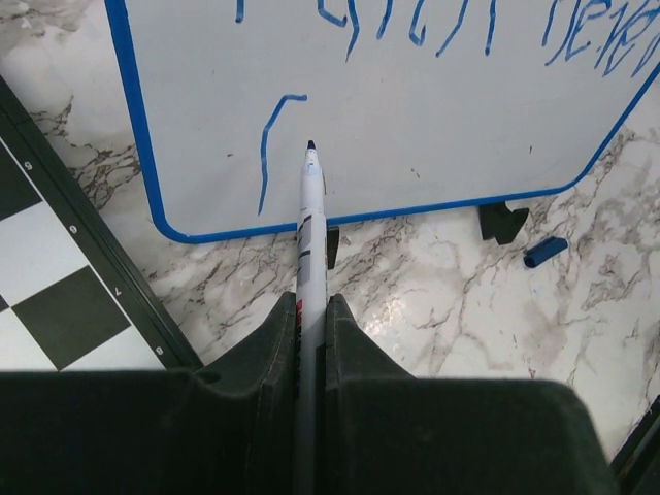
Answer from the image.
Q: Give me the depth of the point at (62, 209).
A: About 19 cm.
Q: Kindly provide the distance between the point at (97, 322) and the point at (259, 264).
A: About 9 cm.
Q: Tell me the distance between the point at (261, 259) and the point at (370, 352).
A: About 16 cm.
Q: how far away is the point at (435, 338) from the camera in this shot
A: About 28 cm.
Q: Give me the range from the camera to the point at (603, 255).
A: About 36 cm.
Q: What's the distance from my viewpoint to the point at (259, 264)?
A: About 24 cm.
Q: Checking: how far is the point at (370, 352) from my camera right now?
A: About 9 cm.
